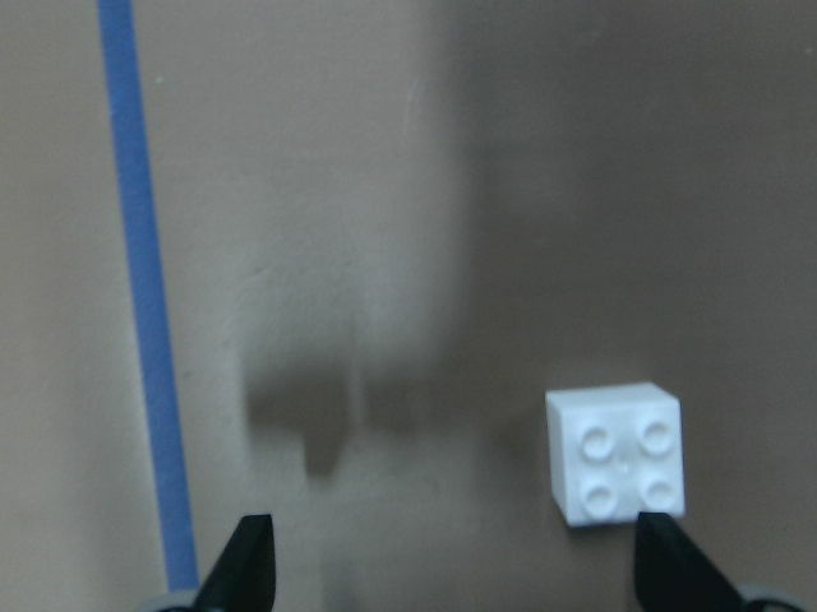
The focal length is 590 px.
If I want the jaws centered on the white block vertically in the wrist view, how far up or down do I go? Nudge it 17 millimeters up.
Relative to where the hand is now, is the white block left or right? The white block? right.
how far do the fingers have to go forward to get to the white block Looks like 5 millimeters.
